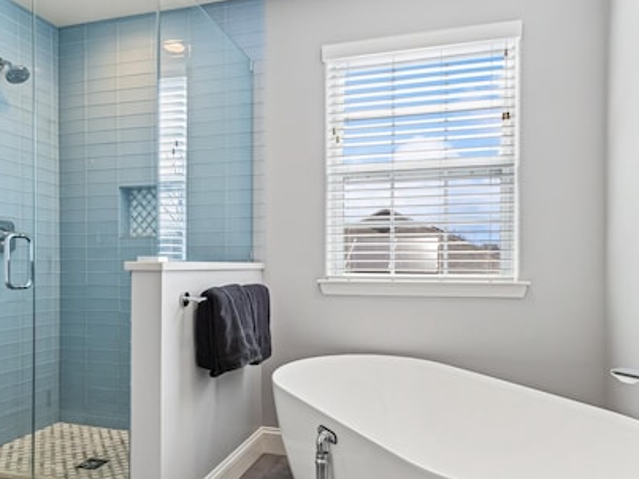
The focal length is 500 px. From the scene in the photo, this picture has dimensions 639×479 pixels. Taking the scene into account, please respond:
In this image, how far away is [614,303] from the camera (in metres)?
2.24

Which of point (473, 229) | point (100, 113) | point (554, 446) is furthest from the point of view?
point (473, 229)

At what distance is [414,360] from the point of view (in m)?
2.36

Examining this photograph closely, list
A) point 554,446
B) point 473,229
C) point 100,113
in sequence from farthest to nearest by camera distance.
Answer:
point 473,229 > point 100,113 > point 554,446

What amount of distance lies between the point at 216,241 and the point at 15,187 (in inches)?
37.2

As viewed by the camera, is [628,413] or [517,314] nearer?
[628,413]

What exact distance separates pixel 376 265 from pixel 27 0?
6.70ft

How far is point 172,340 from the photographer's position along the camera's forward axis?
6.14 feet

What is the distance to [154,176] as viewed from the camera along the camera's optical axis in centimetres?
212

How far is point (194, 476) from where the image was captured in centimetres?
201

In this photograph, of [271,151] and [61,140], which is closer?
[61,140]

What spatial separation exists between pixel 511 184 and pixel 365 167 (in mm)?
744

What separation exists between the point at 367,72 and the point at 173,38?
1.04m

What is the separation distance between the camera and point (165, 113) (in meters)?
2.19

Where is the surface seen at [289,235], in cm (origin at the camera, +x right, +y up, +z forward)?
(-17, 2, 282)

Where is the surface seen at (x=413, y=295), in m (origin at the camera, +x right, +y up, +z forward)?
(0.49, -0.30, 2.61)

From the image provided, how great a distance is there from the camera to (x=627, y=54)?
83.7 inches

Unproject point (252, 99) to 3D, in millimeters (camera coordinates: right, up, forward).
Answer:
(-384, 798, 2923)

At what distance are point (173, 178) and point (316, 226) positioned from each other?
84 centimetres

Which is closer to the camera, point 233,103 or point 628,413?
point 628,413

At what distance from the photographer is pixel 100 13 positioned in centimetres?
220

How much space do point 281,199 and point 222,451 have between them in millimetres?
1363

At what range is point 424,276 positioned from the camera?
2610 millimetres
